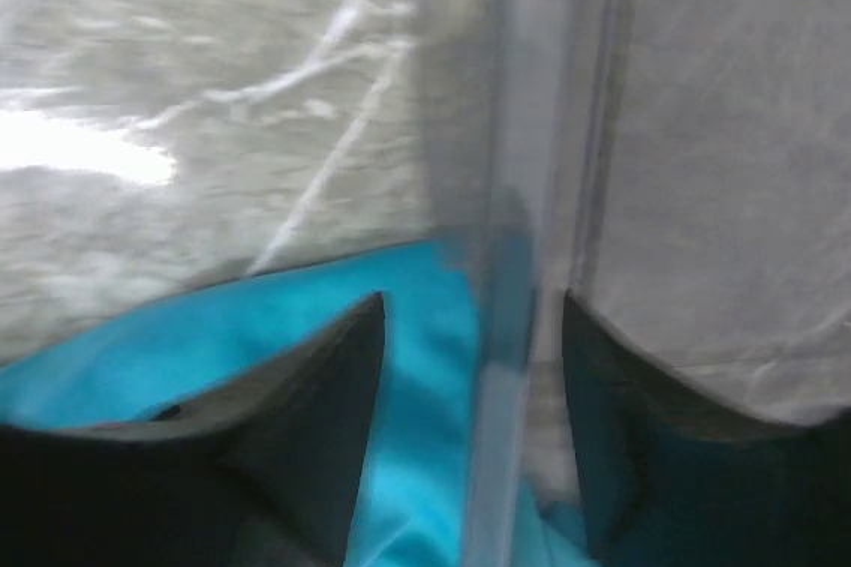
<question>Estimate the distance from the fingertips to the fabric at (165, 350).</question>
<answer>Around 3.8 in</answer>
